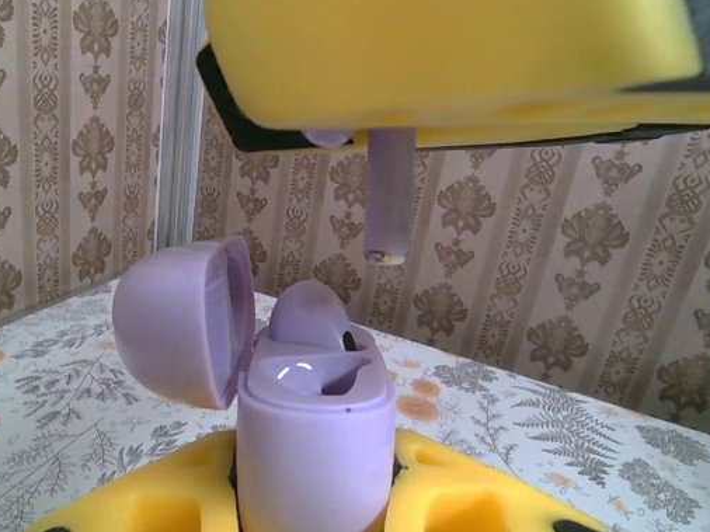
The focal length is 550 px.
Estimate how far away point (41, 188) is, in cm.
59.2
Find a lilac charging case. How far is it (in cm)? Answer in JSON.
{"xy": [312, 382], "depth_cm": 7.9}
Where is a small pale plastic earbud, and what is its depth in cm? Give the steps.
Location: (309, 317)
Opposite edges: (274, 308), (348, 318)
Size in the image = √((348 − 274)² + (318 − 308)²) = 75 px
Physical size ≈ 1.3 cm
Depth = focal length × physical size ÷ size in the image = 550 × 1.3 ÷ 75 = 9.5 cm
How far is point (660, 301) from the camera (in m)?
0.586
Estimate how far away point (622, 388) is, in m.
0.626
